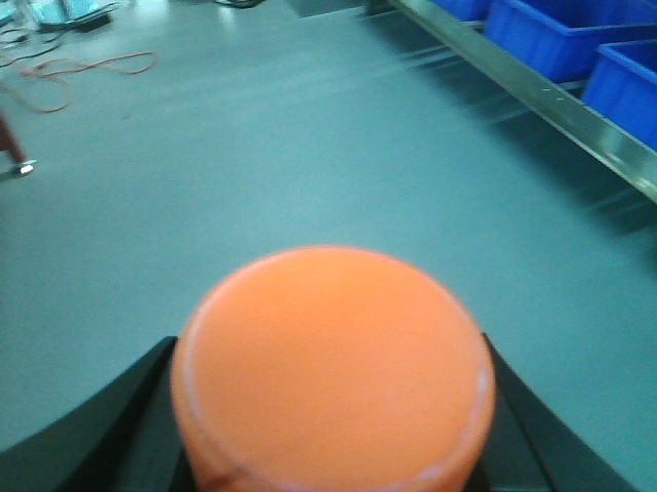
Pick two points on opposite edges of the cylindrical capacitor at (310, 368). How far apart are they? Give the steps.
Real size ~ 5.3 cm
Opposite edges: (171, 368), (493, 368)
Size in the image = 493 - 171 = 322 px
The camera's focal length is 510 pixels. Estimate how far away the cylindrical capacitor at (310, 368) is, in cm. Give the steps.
Depth = focal length * real size / size in the image = 510 * 5.3 / 322 = 8.4 cm
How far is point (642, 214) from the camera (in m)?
1.537
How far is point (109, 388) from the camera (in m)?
0.101
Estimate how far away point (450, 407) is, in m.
0.078
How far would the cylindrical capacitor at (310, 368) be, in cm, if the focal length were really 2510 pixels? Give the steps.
Depth = focal length * real size / size in the image = 2510 * 5.3 / 322 = 41.3 cm
